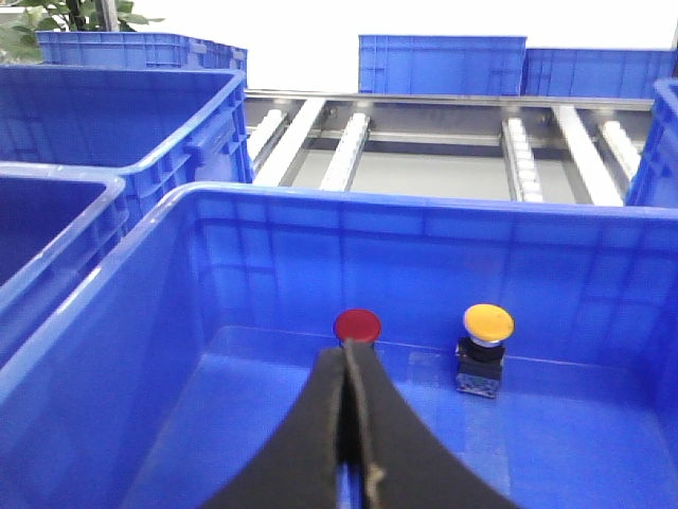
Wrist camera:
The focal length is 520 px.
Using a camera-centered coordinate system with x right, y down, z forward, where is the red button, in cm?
1.2, 6.5, 40.8
